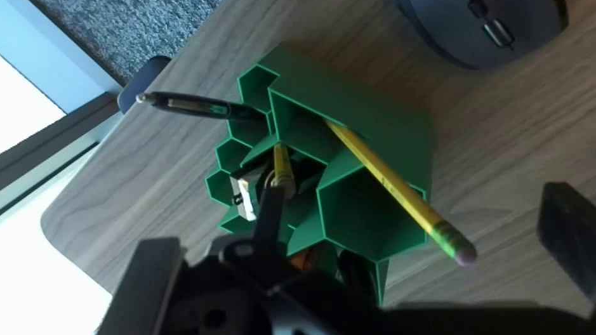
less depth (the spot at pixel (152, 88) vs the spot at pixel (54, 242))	spot at pixel (152, 88)
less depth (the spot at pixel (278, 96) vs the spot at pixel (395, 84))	spot at pixel (278, 96)
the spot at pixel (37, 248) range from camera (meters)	1.140
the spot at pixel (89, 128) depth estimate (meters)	1.158
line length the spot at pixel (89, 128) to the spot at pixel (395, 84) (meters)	1.046
